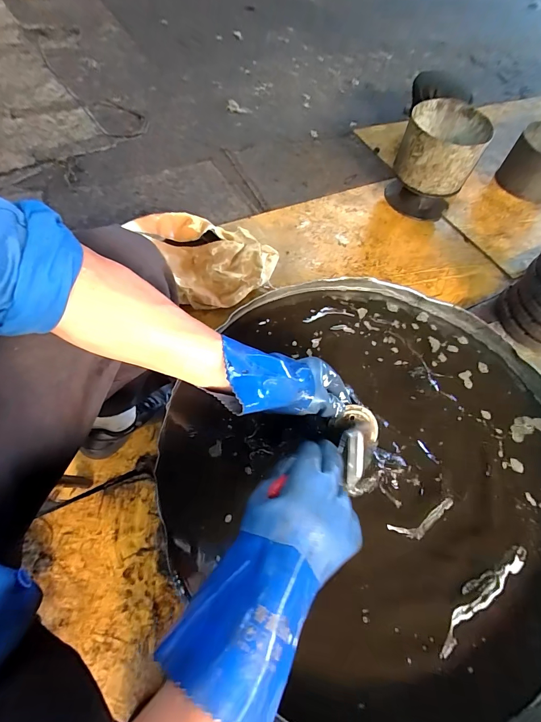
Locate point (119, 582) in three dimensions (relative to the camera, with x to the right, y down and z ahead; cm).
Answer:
(-30.3, 44.4, 69.1)

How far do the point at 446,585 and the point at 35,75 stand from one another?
2051 millimetres

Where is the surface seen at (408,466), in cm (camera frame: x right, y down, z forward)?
(18.6, 14.2, 46.3)

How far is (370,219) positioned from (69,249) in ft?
3.971

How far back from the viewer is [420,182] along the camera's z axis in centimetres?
120.6

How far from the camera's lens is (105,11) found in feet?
5.444

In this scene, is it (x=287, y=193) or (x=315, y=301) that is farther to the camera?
(x=287, y=193)

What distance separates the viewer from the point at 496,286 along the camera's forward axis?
1184 millimetres

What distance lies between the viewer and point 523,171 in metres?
1.289

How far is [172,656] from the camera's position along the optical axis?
0.817 ft

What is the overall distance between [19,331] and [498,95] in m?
2.679

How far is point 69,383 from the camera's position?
1.390 feet

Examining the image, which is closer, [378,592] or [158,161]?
[378,592]

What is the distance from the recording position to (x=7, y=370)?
376mm

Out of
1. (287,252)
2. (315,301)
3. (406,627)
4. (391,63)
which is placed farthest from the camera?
(391,63)

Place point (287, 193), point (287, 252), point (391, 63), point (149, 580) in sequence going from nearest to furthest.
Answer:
point (149, 580) < point (287, 252) < point (287, 193) < point (391, 63)

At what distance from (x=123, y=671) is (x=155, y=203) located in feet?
4.232

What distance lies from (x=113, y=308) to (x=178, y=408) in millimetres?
216

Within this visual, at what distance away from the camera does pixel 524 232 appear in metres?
1.322

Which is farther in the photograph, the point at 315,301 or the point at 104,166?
the point at 104,166

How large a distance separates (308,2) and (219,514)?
256.0cm

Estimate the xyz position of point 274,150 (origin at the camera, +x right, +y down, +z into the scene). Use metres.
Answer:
(0.016, -0.882, 1.447)

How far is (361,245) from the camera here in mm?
1236
